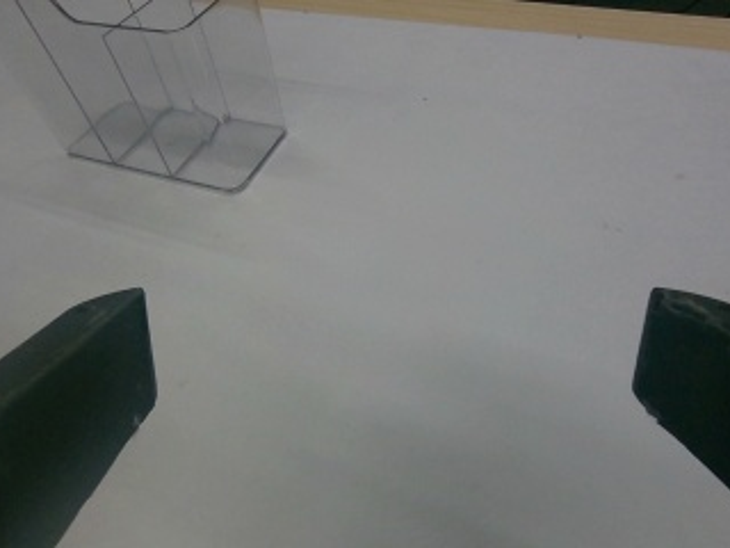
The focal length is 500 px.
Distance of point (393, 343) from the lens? 195 mm
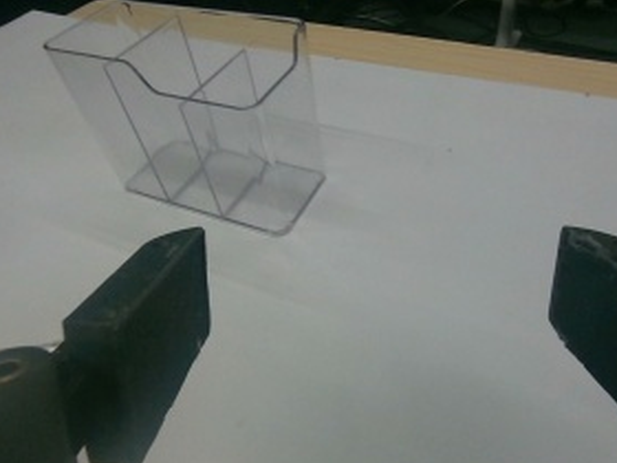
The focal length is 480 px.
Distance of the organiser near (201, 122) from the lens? 233 mm
